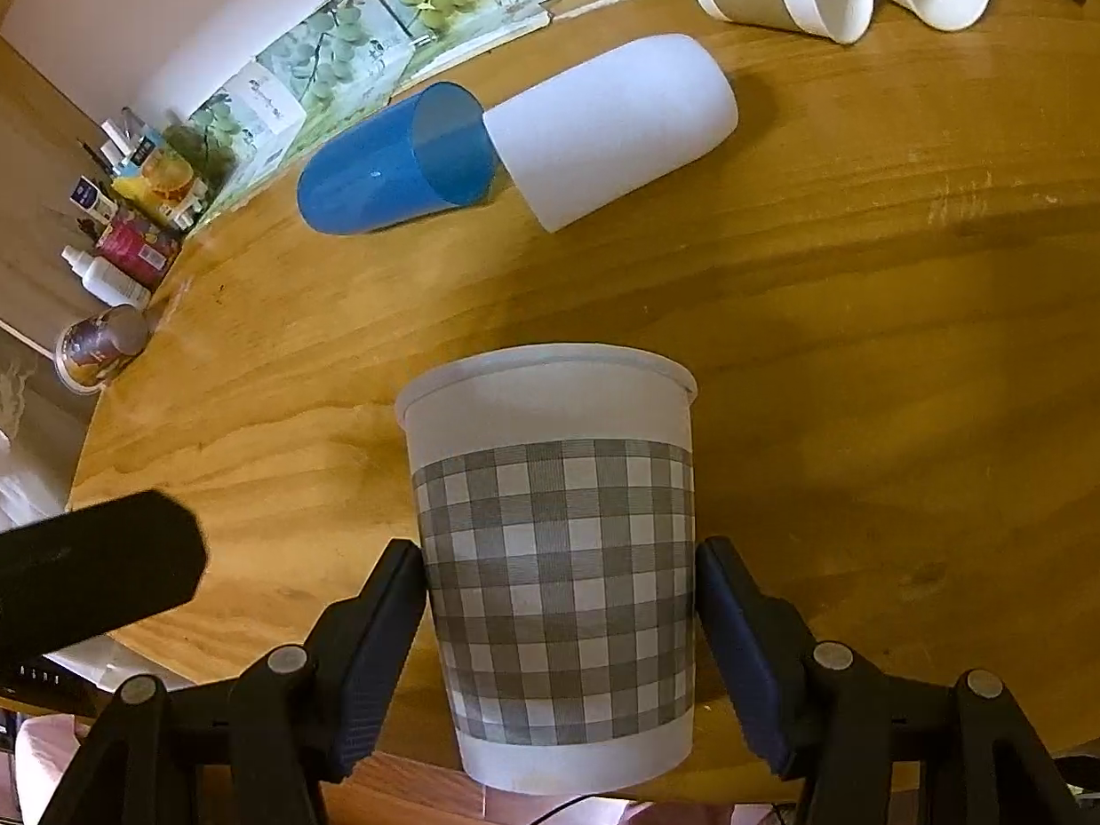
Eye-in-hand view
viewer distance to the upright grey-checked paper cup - 92 mm.
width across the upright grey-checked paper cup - 53 mm.
